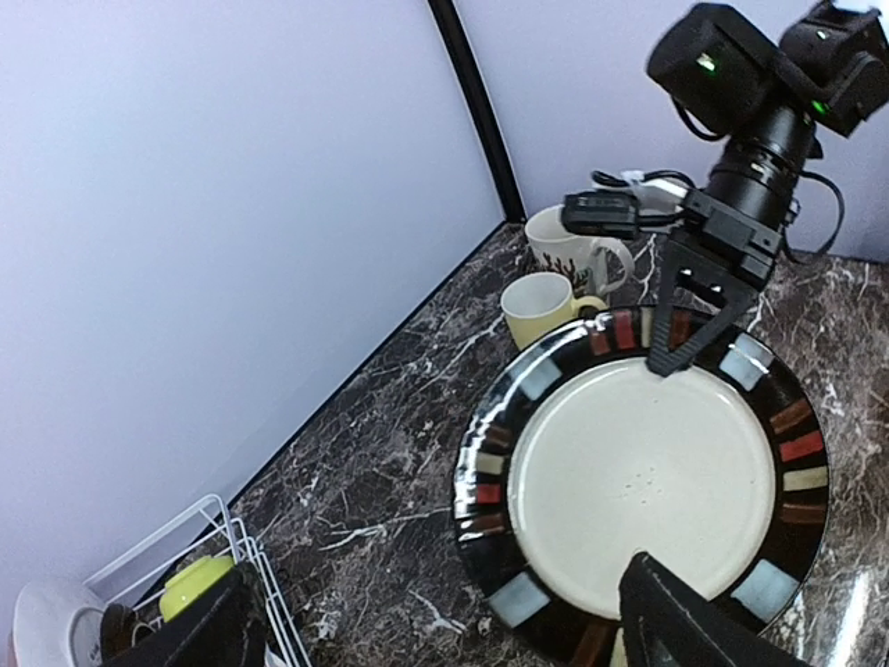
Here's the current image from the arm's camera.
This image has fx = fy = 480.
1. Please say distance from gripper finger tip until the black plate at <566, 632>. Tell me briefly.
16.5 cm from the fingertips.
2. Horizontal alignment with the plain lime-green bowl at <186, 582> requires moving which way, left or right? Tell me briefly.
Left, I think.
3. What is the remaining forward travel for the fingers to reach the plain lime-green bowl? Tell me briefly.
16.1 cm forward.
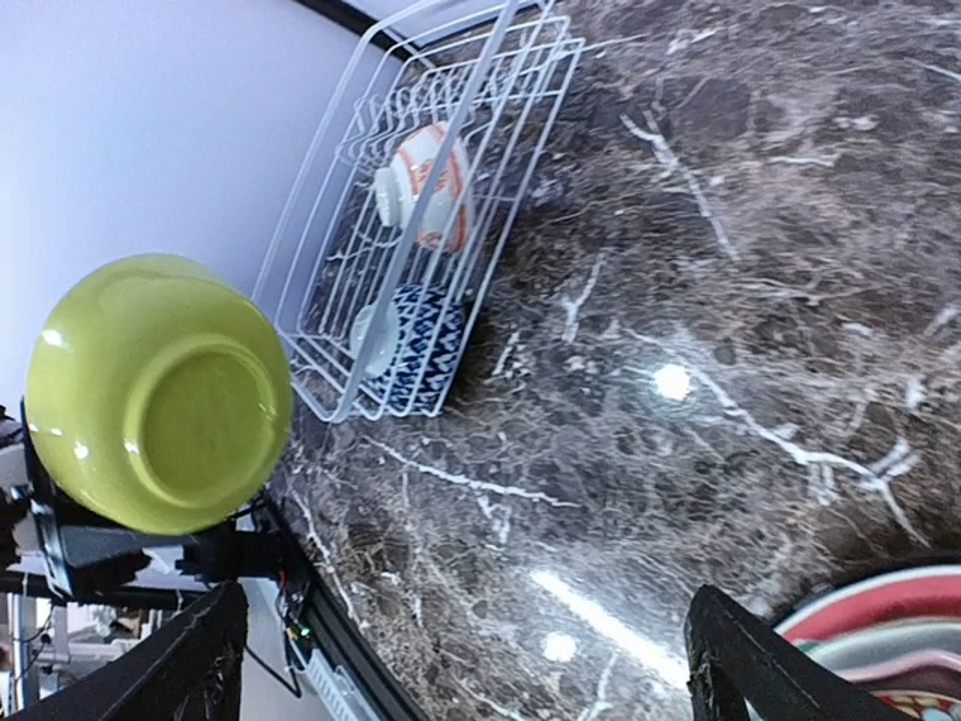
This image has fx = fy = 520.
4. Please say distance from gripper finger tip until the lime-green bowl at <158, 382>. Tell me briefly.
11.4 cm from the fingertips.
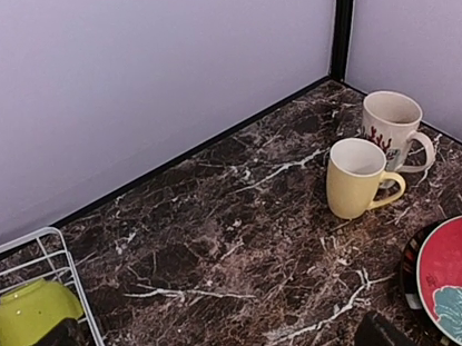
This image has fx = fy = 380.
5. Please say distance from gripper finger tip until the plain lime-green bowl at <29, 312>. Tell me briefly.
32.1 cm from the fingertips.
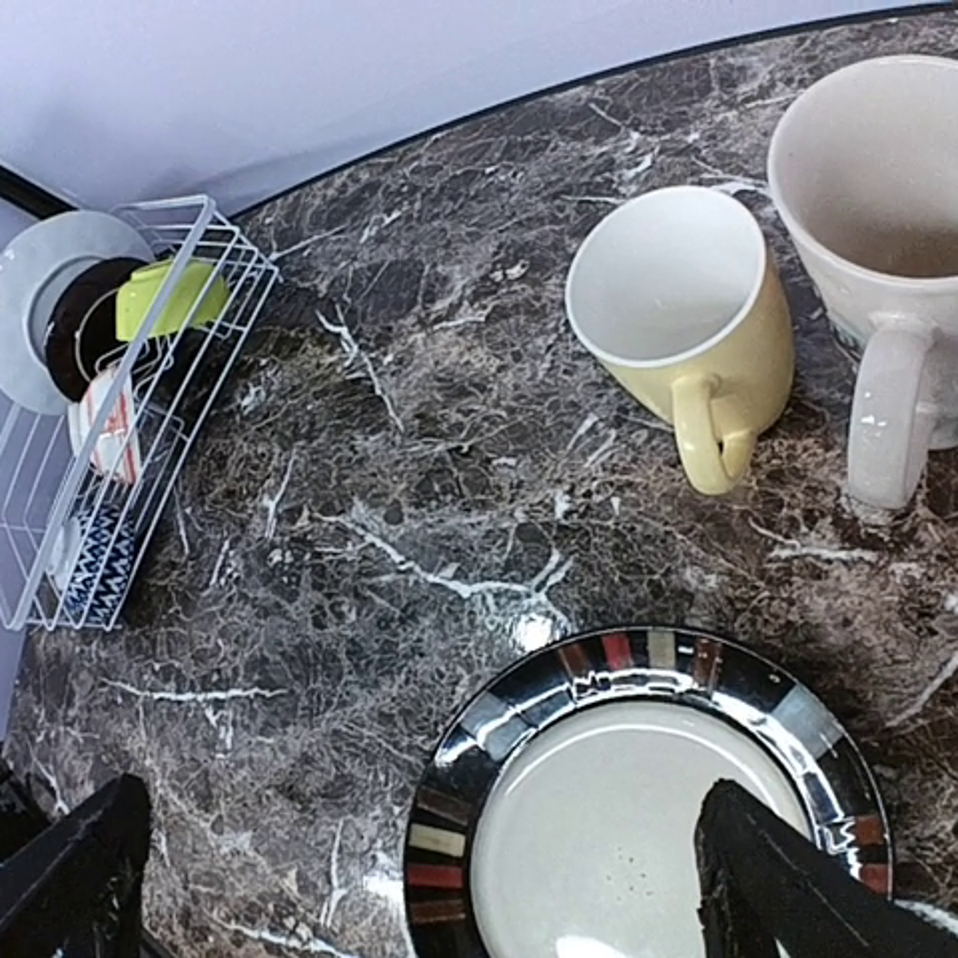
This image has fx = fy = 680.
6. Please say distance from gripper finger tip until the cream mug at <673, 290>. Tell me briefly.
23.8 cm from the fingertips.
